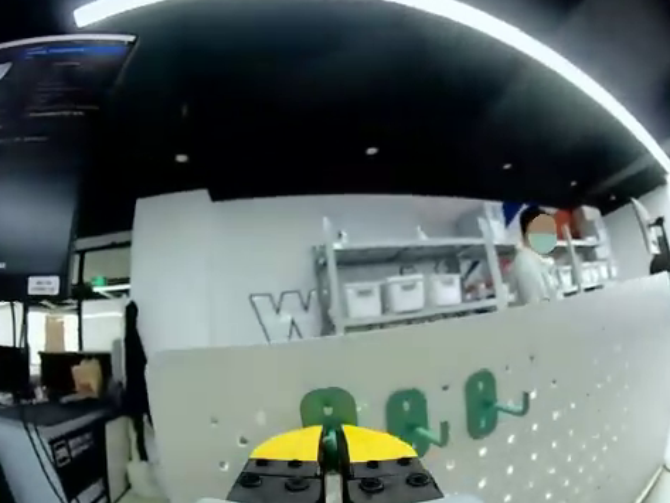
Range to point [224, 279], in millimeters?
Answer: 2562 mm
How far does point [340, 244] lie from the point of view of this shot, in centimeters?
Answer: 223.8 cm
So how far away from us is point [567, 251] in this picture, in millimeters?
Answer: 2964 mm
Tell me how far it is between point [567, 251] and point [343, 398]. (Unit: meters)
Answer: 4.077 m
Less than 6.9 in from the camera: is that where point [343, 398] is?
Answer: yes
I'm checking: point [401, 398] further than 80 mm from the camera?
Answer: yes
